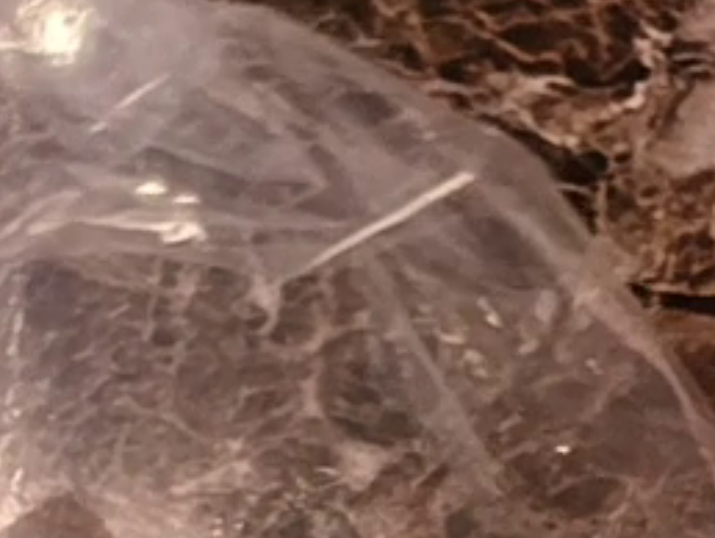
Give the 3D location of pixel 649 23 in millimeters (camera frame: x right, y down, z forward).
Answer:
(31, -26, 96)

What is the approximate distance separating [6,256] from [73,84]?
0.02m

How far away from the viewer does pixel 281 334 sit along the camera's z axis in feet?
0.33

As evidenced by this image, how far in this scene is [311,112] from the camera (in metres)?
0.10

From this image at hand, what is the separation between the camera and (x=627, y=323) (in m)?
0.10

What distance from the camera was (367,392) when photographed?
101mm

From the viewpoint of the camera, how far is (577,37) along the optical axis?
0.318ft

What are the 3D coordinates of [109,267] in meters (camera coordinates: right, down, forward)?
(-0.028, 0.000, 0.104)

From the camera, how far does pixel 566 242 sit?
0.321ft

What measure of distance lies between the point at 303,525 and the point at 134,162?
0.04 m

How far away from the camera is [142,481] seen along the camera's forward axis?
4.10 inches

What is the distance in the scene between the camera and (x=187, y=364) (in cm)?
10.3

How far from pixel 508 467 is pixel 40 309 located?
0.06 metres

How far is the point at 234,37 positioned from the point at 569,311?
4.7 centimetres

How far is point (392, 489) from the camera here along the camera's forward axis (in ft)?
0.33

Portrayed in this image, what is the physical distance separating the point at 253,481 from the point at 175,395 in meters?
0.01

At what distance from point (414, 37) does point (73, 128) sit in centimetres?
4.0

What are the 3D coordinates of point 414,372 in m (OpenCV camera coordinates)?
(0.006, 0.011, 0.100)
